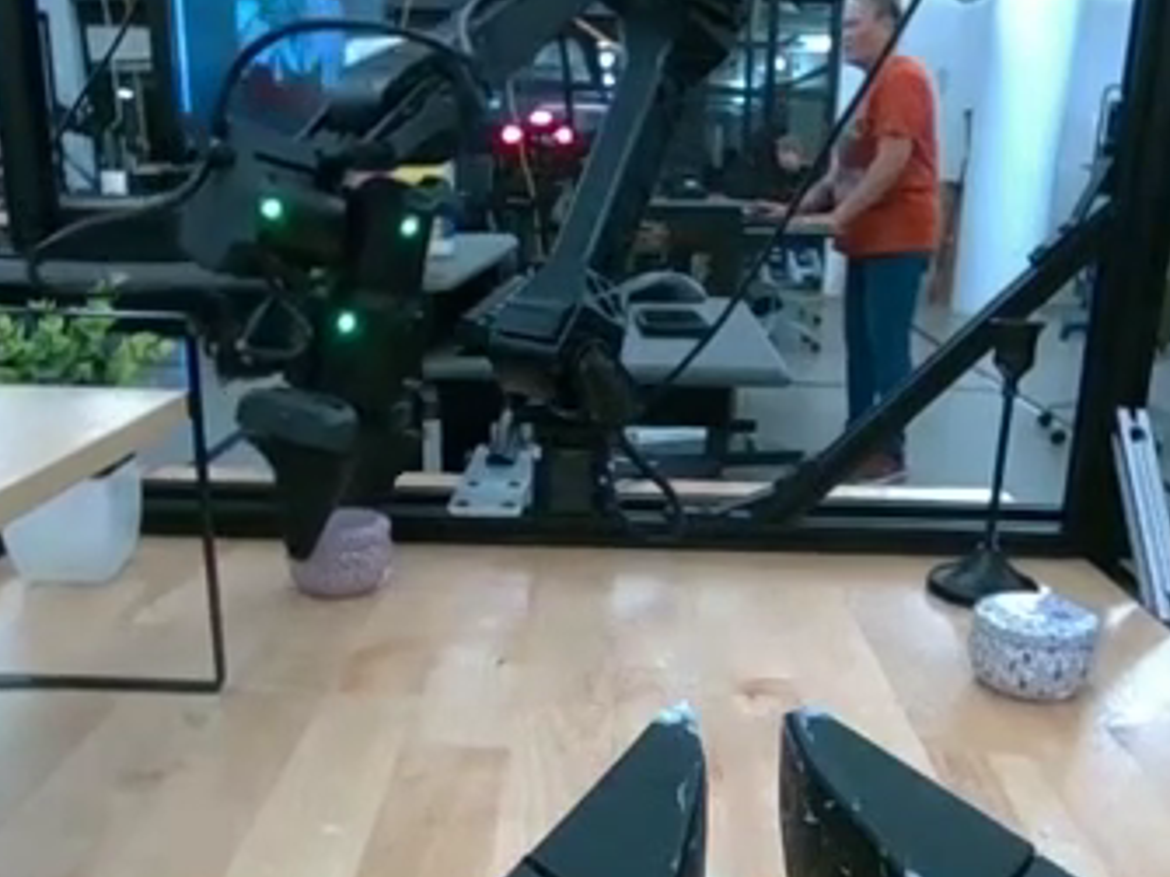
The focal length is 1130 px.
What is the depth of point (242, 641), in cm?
60.8
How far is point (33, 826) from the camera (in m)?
0.435
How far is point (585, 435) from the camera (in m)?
0.783
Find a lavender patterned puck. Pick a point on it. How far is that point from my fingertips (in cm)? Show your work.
Where the fingertips would meet: pixel (732, 755), depth ≈ 11.0 cm
Lavender patterned puck: pixel (1032, 637), depth ≈ 56.1 cm
Ahead = object depth - fingertip depth = 56.1 - 11.0 = 45.1 cm
Right of the fingertips ≈ 19.1 cm
Down from the fingertips ≈ 2.1 cm
Total distance = sqrt(ahead^2 + right^2 + down^2) = sqrt(45.1^2 + 19.1^2 + 2.1^2) = 49.0 cm
